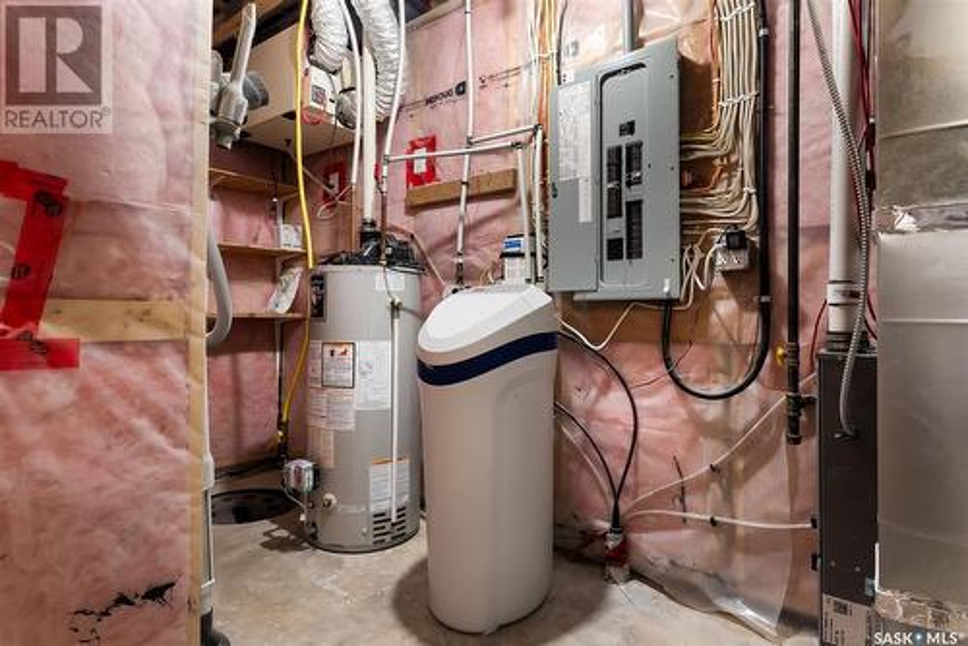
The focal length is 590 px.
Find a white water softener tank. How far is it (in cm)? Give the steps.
Position in the image: (488, 453)
Edges: (484, 631), (492, 287)
Apparent size = √((492 − 484)² + (631 − 287)²) = 344 px
Actual size ≈ 103.9 cm
Depth = focal length × actual size ÷ apparent size = 590 × 103.9 ÷ 344 = 178.2 cm
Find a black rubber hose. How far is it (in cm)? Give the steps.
Position in the image: (634, 424)
Edges: (601, 352), (620, 528)
Apparent size = √((620 − 601)² + (528 − 352)²) = 177 px
Actual size ≈ 63.8 cm
Depth = focal length × actual size ÷ apparent size = 590 × 63.8 ÷ 177 = 212.7 cm
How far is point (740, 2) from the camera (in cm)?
190.3
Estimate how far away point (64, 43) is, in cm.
117.4
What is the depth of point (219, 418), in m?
3.20
